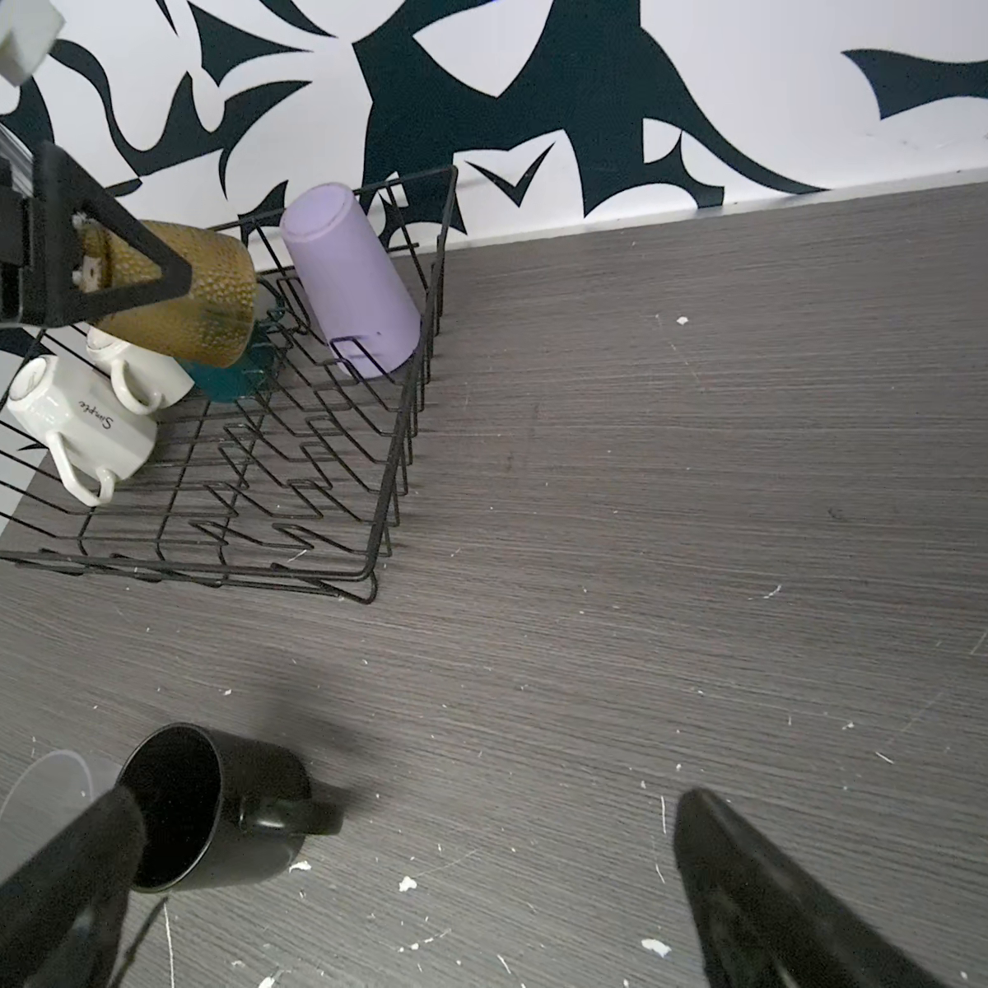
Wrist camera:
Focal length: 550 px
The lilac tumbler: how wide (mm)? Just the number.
71
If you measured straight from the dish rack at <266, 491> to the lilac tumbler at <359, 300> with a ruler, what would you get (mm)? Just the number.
189
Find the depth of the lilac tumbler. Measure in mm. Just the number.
437
